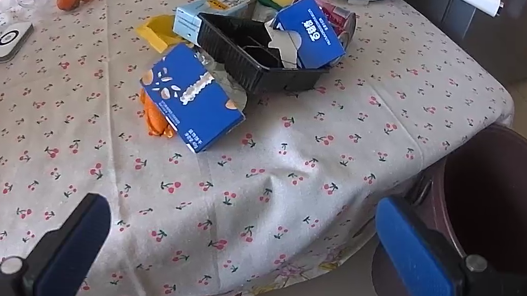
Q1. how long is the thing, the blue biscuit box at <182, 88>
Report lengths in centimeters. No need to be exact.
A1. Around 9 centimeters

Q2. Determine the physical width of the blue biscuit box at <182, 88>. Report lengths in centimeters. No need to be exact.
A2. Around 6 centimeters

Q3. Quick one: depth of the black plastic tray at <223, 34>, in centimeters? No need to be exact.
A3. Around 29 centimeters

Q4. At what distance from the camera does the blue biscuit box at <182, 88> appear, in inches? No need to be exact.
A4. Around 11 inches

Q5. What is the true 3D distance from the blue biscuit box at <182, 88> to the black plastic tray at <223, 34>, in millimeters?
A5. Around 63 millimeters

